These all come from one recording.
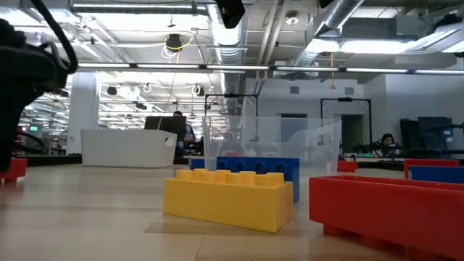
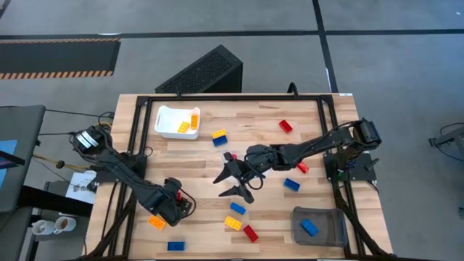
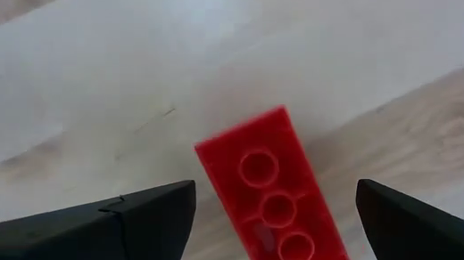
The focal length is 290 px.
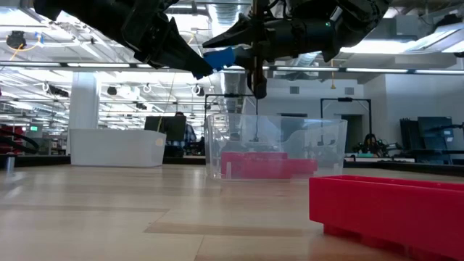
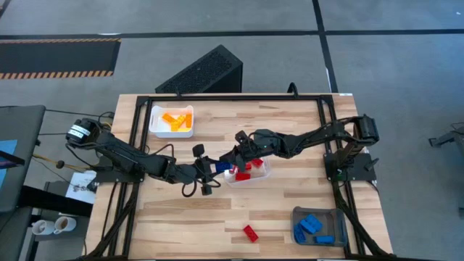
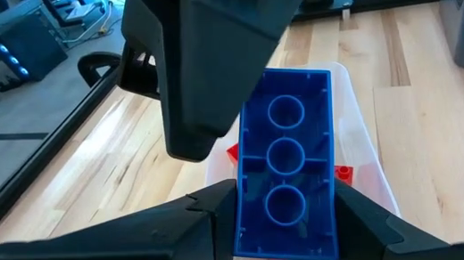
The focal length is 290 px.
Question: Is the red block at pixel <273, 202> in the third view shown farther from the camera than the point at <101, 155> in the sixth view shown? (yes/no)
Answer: No.

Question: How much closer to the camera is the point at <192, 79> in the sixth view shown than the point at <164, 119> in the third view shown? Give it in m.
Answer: 0.037

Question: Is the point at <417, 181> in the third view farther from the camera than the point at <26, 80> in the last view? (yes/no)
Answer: No.

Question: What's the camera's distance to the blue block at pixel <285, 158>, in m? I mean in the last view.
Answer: 0.102

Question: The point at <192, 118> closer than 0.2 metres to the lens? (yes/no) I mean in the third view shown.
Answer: Yes.

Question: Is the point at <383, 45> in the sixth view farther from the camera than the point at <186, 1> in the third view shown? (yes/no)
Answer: Yes.

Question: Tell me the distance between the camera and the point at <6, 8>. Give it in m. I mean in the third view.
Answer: 0.109

